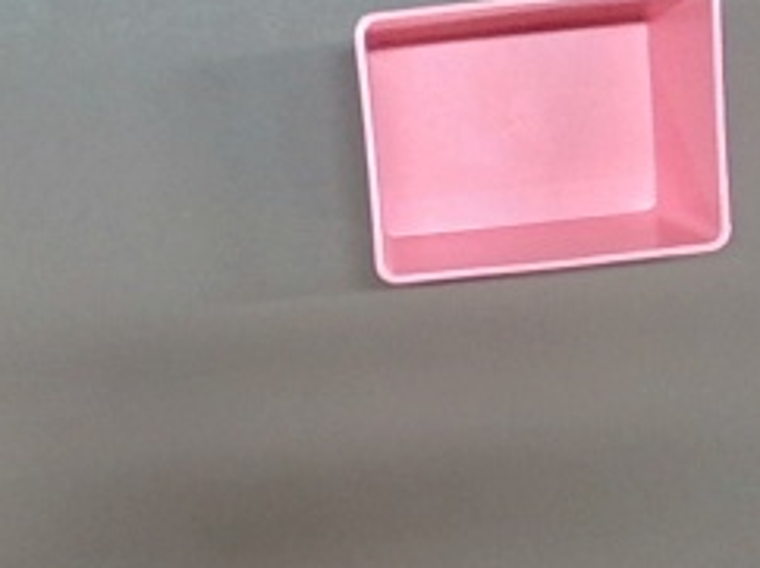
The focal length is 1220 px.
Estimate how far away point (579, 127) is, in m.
0.552
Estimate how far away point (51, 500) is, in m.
0.590
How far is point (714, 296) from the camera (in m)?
0.565
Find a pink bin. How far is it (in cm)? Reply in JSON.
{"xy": [544, 133], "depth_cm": 55.3}
